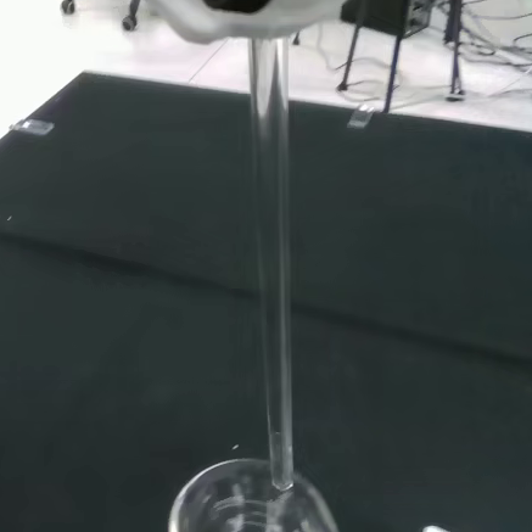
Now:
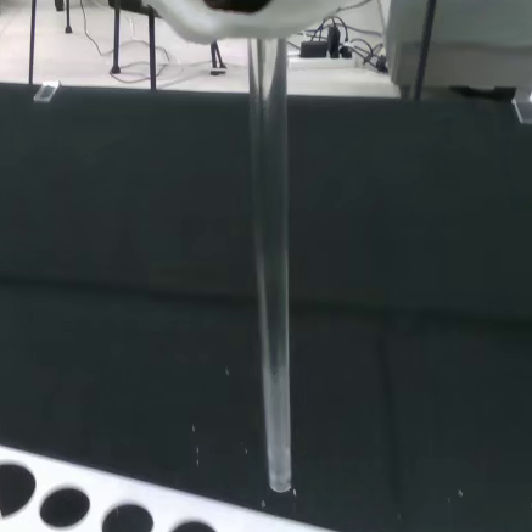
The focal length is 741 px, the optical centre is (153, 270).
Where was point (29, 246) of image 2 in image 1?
[367, 285]
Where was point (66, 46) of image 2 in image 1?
[293, 58]
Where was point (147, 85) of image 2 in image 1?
[379, 106]
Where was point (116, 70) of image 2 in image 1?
[343, 86]
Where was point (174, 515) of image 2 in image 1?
out of view
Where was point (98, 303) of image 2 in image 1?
[455, 362]
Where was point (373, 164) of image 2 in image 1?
out of view
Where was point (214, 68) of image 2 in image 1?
[452, 94]
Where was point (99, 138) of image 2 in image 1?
[426, 173]
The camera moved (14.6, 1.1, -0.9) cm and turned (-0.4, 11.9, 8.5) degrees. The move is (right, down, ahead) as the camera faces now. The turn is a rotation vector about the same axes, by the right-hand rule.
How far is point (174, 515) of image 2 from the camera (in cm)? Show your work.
Match in image 1: out of view, so can't triangulate
Depth ≈ 31.5 cm
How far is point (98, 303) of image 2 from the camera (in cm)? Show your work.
Match in image 1: (455, 362)
Lens distortion: small
Without the rotation = (455, 362) rotated by (0.4, -11.9, -8.5) degrees = (297, 319)
Shift in x = 297 − 98 = 199 px
Pixels from centre = 297 − 153 = 144 px
Depth = (focal length × move right − pixels from centre × move ahead) ÷ shift = (741 × 14.6 − 144 × (-0.9)) ÷ 199 = (10818.6 − (-129.6)) ÷ 199 = 10948.2 ÷ 199 = 55.0 cm
